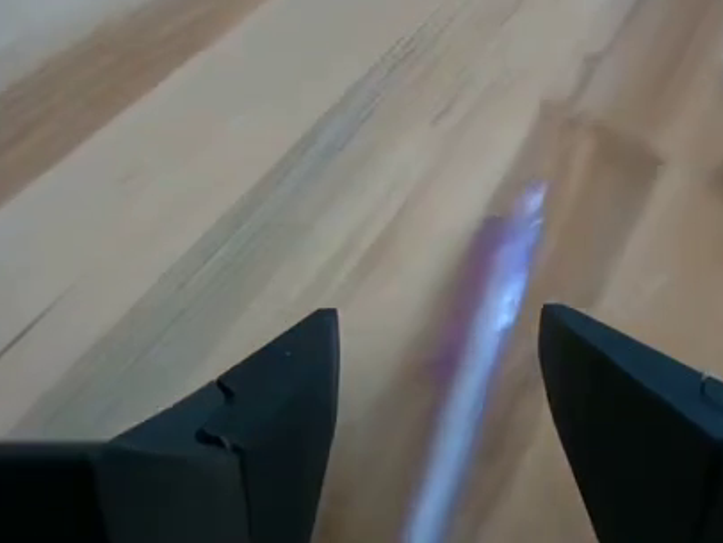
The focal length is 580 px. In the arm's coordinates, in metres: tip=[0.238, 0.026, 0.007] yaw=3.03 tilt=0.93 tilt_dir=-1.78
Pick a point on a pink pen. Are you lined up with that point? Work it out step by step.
Pink pen: pixel (479, 321)
Spot straight below the gripper: (423, 372)
Error right in the picture ≈ 0.014 m
Error up in the picture ≈ 0.014 m
Picture right, in the arm's axes = (cos(yaw), sin(yaw)) = (cos(3.03), sin(3.03)) = (-0.994, 0.111)
Picture up, in the arm's axes = (-sin(yaw), cos(yaw)) = (-0.111, -0.994)
Move = error right * picture right + error up * picture up = 0.014 * (-0.994, 0.111) + 0.014 * (-0.111, -0.994) = (-0.015, -0.012) m
Target = tip + move = (0.238, 0.026) + (-0.015, -0.012) = (0.223, 0.014) m
Length of the move = sqrt((-0.015)^2 + (-0.012)^2) = 0.019 m
Lined up (within 0.02 m)? 0.019 < 0.02, so yes
